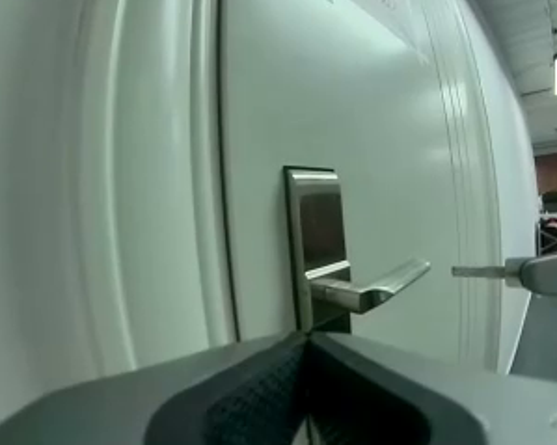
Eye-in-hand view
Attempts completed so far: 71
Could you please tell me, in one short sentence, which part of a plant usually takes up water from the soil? The roots usually take up water from the soil.
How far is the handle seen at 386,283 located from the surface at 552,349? 199.7 centimetres
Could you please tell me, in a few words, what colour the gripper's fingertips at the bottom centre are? Black or very dark grey
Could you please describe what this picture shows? A close-up view of a pale door with a metal lever handle on a tall plate, seen past dark gripper fingers at the bottom edge.
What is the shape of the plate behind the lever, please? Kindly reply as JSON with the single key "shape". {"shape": "rectangular"}
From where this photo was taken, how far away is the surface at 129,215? 16.2 centimetres
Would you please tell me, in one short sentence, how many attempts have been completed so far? So far, 71 attempts have been completed.
